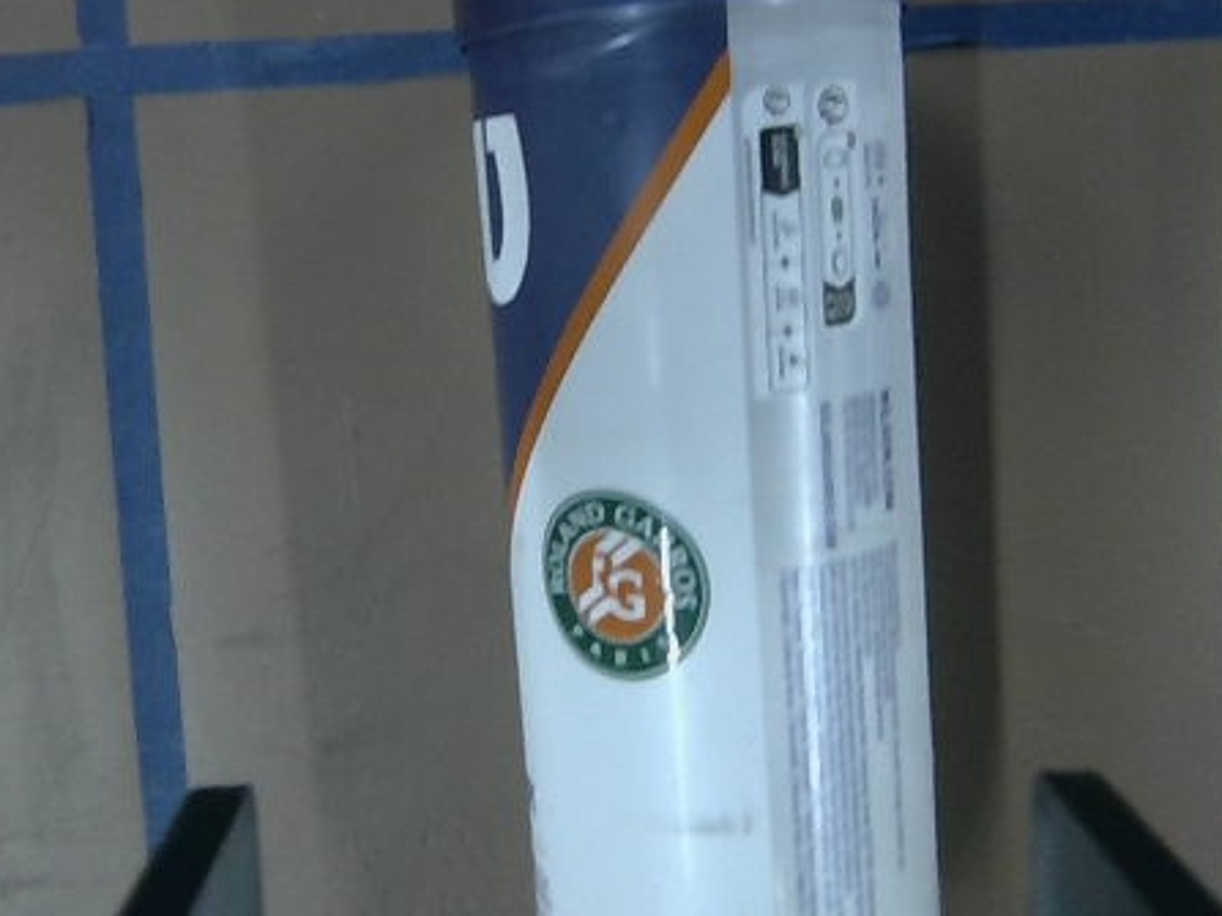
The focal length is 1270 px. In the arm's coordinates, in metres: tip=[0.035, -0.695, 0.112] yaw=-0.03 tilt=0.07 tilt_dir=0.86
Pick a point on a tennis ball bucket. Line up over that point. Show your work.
Tennis ball bucket: pixel (690, 116)
Where the gripper would land: (605, 700)
Offset right in the image ≈ 0.012 m
Offset up in the image ≈ 0.091 m
Image right, in the arm's axes = (cos(yaw), sin(yaw)) = (cos(-0.03), sin(-0.03)) = (1.000, -0.030)
Image up, in the arm's axes = (-sin(yaw), cos(yaw)) = (0.030, 1.000)
Move = offset right · image right + offset up · image up = 0.012 · (1.000, -0.030) + 0.091 · (0.030, 1.000) = (0.015, 0.091) m
Target = tip + move = (0.035, -0.695) + (0.015, 0.091) = (0.050, -0.604) m
Distance to move = √(0.015² + 0.091²) = 0.092 m
Lined up before moving (within 0.02 m)? 0.092 ≥ 0.02, so no
